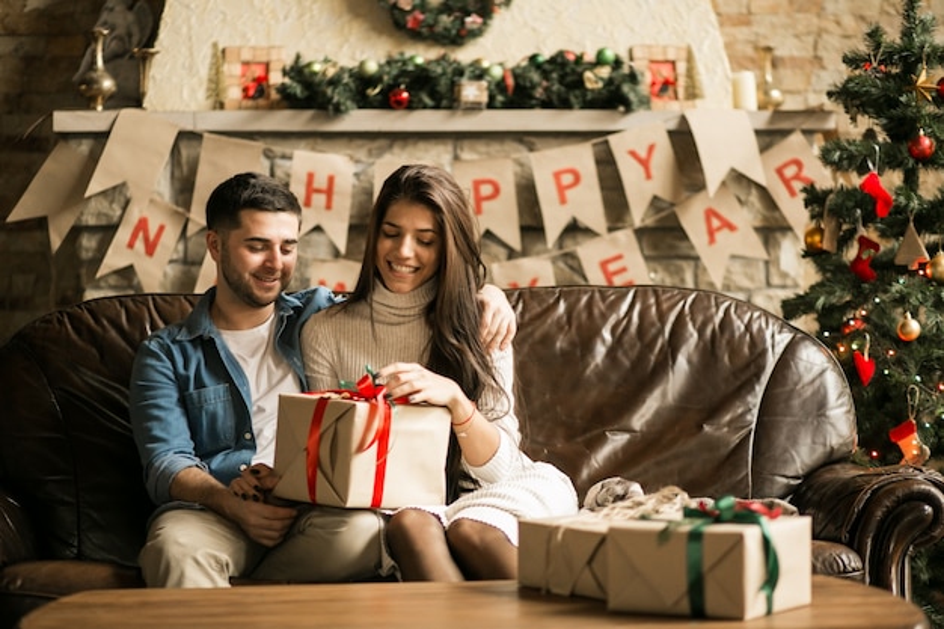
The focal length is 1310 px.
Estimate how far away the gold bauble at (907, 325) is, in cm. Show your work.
Edges: (909, 311), (909, 342)
Physical span ≈ 8.2 cm
Span in the image = 342 - 311 = 31 px
Distance = focal length × physical span / span in the image = 1310 × 8.2 / 31 = 346.5 cm
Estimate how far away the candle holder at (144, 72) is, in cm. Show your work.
Edges: (157, 49), (140, 106)
Physical span ≈ 20.4 cm
Span in the image = √((157 - 140)² + (106 - 49)²) = 59 px
Distance = focal length × physical span / span in the image = 1310 × 20.4 / 59 = 452.9 cm
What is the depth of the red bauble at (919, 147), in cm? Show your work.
Edges: (931, 137), (912, 158)
Physical span ≈ 7.8 cm
Span in the image = √((931 - 912)² + (158 - 137)²) = 28 px
Distance = focal length × physical span / span in the image = 1310 × 7.8 / 28 = 364.9 cm
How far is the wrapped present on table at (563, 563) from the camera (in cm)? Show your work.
Edges: (518, 557), (606, 557)
Physical span ≈ 12.1 cm
Span in the image = 606 - 518 = 88 px
Distance = focal length × physical span / span in the image = 1310 × 12.1 / 88 = 180.1 cm
